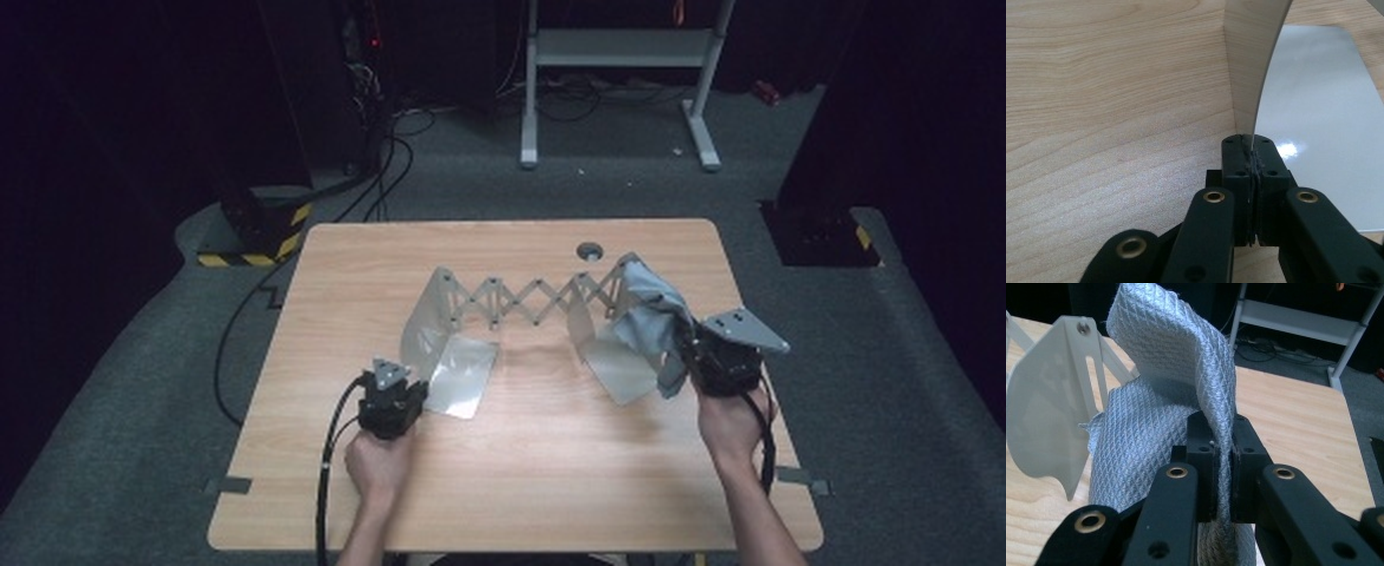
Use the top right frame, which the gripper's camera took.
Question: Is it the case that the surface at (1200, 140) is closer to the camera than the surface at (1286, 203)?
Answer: no

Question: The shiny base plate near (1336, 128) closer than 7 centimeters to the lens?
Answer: no

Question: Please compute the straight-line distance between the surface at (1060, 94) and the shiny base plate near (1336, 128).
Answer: 14.1 centimeters

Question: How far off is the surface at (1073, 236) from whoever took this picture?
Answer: 10.0 centimeters

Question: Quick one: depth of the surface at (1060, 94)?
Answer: 13.6 centimeters

